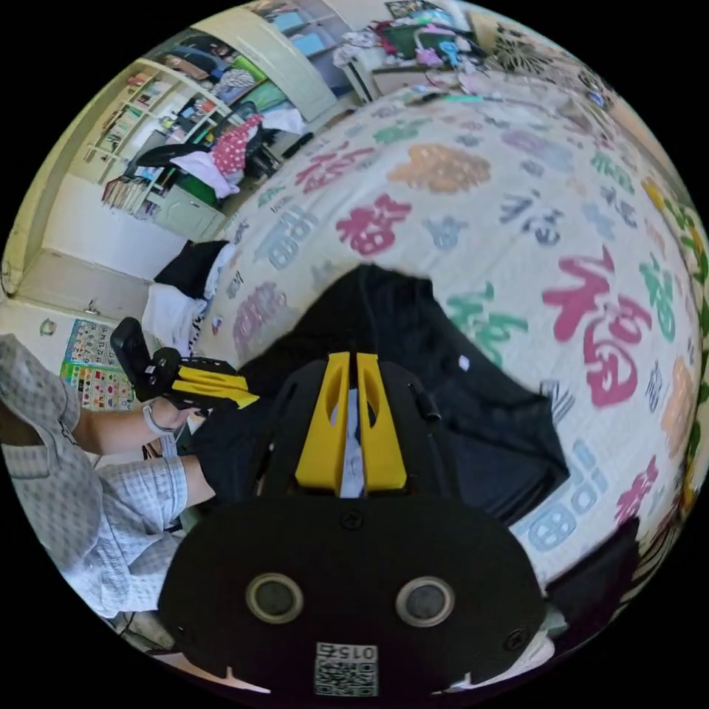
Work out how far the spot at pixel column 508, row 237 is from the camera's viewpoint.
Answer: Roughly 8.2 in.
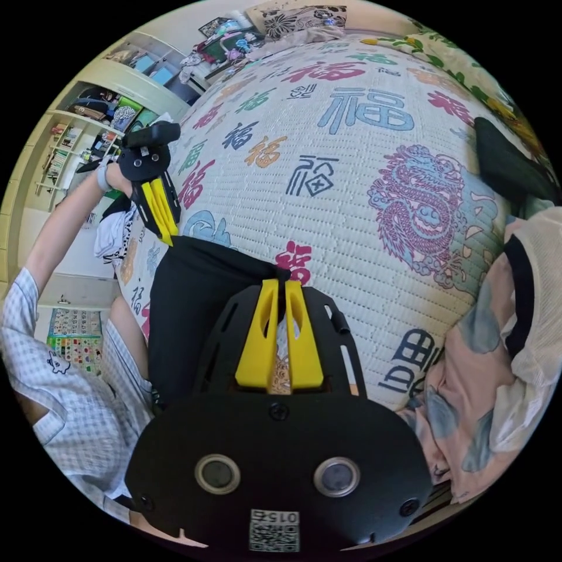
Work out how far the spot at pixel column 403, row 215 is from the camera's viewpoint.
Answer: Roughly 4.9 in.
